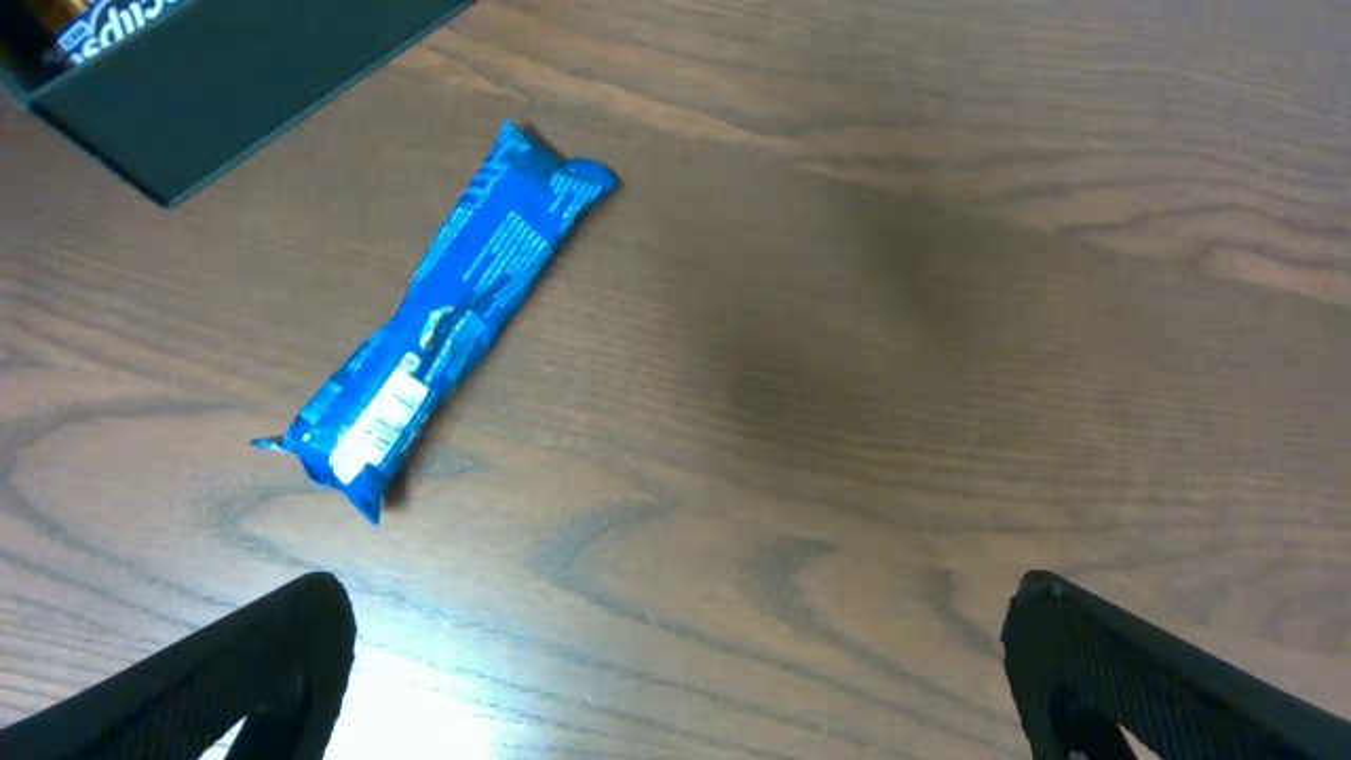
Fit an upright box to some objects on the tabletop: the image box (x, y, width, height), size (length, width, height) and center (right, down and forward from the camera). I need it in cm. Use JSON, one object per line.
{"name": "blue snack bar", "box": [253, 122, 366, 402], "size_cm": [17.3, 4.8, 4.7], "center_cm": [-9.4, -2.9, 29.2]}

